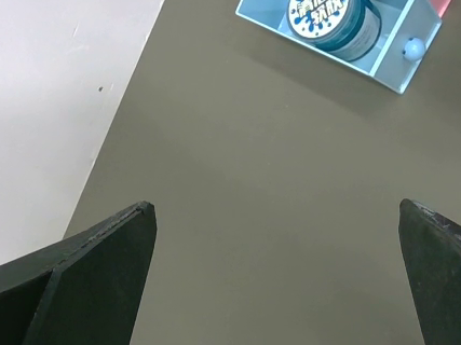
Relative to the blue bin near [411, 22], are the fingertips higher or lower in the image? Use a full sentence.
The fingertips are lower in the image.
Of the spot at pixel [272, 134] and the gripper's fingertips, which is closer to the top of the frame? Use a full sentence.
The spot at pixel [272, 134] is closer to the top edge than the gripper's fingertips.
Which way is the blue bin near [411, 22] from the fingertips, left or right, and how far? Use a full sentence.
The left-right offset of the blue bin near [411, 22] with respect to the end effector is 0.106m to the right.
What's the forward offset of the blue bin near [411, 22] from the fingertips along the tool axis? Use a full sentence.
For the fingertips to be even with the blue bin near [411, 22], the arm must advance 0.212m.
